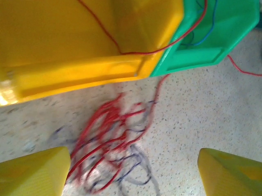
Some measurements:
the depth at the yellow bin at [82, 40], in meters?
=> 0.146 meters
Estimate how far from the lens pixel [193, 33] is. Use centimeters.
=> 22.4 centimeters
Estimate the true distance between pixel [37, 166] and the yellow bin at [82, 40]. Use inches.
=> 4.4 inches
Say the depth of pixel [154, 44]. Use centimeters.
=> 12.5 centimeters
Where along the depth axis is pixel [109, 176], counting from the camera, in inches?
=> 6.7 inches
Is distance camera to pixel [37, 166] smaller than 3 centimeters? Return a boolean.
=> false
